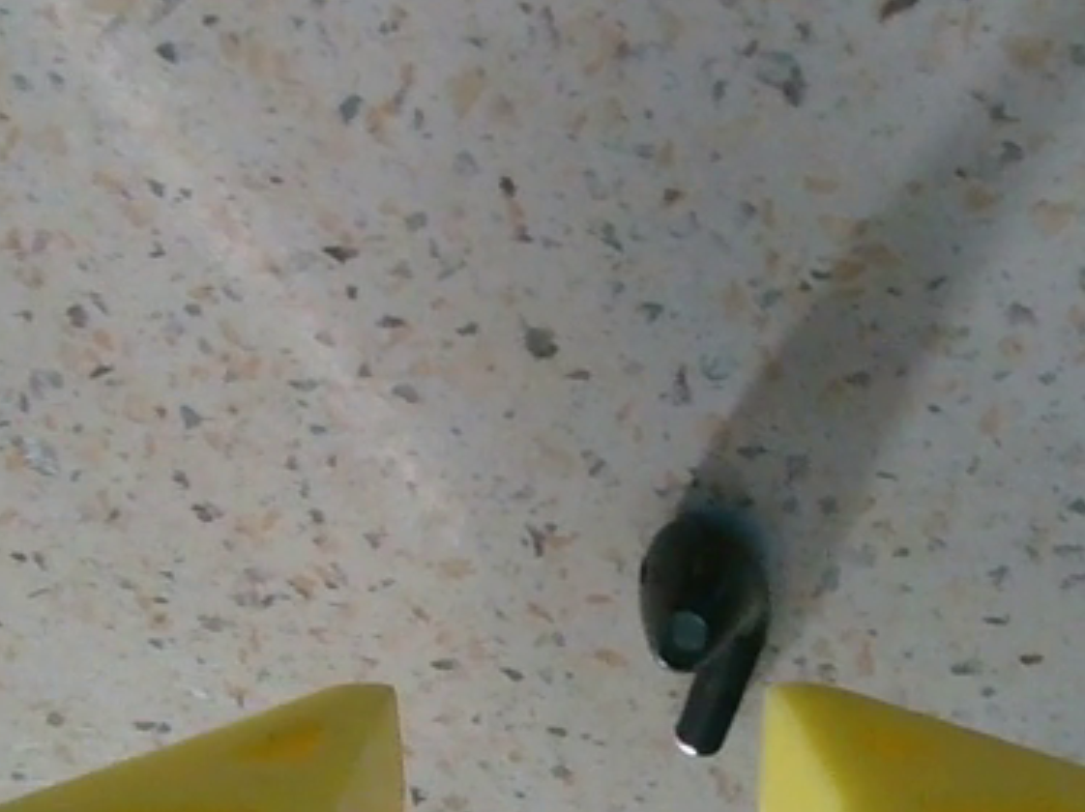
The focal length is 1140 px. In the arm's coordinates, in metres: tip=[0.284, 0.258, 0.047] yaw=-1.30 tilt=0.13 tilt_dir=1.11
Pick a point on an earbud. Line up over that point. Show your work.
Earbud: pixel (700, 610)
Spot straight below the gripper: (608, 509)
Gap right in the picture: about 0.011 m
Gap up in the picture: about -0.003 m
Picture right, in the arm's axes = (cos(yaw), sin(yaw)) = (cos(-1.30), sin(-1.30)) = (0.267, -0.964)
Picture up, in the arm's axes = (-sin(yaw), cos(yaw)) = (0.964, 0.267)
Move = gap right * picture right + gap up * picture up = 0.011 * (0.267, -0.964) + (-0.003) * (0.964, 0.267) = (0.000, -0.011) m
Goal = tip + move = (0.284, 0.258) + (0.000, -0.011) = (0.284, 0.247) m
Distance to move = sqrt(0.000^2 + (-0.011)^2) = 0.011 m
Lined up before moving (within 0.02 m)? 0.011 < 0.02, so yes
